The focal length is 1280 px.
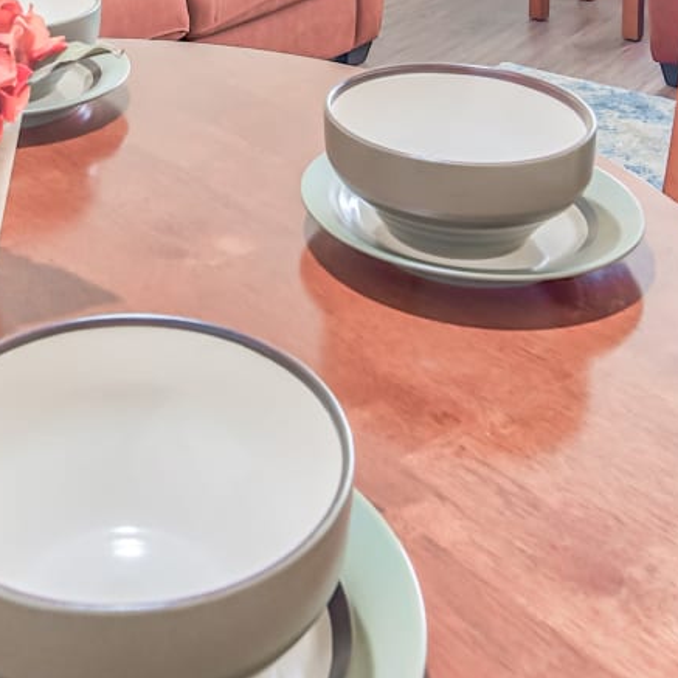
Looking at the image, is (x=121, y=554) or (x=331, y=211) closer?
(x=121, y=554)

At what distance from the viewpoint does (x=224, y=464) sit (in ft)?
2.03

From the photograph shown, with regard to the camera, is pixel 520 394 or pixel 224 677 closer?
pixel 224 677

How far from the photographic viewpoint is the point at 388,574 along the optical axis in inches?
23.4

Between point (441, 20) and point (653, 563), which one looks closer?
point (653, 563)

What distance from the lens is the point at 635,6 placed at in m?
4.44

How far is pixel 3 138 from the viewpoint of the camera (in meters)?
0.84

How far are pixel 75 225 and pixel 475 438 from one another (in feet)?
1.30

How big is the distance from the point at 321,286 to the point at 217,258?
0.29ft

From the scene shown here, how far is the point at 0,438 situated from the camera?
0.61 meters

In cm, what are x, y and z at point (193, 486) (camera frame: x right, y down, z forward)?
(-7, 7, 62)

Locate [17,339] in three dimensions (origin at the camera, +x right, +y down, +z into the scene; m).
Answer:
(-0.16, 0.00, 0.62)

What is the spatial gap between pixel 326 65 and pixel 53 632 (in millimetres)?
988

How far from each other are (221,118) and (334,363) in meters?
0.46

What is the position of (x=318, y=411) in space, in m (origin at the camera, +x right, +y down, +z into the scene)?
(-0.01, 0.03, 0.59)

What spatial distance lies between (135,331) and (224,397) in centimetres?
6

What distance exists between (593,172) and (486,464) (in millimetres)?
324

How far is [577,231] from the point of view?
3.15 ft

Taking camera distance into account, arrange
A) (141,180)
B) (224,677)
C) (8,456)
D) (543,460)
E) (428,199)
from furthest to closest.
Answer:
(141,180)
(428,199)
(543,460)
(8,456)
(224,677)

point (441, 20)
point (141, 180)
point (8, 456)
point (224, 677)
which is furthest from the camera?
point (441, 20)

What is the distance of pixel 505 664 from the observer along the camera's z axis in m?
0.59

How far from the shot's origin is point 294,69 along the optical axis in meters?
1.33

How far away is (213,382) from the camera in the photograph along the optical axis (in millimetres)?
630
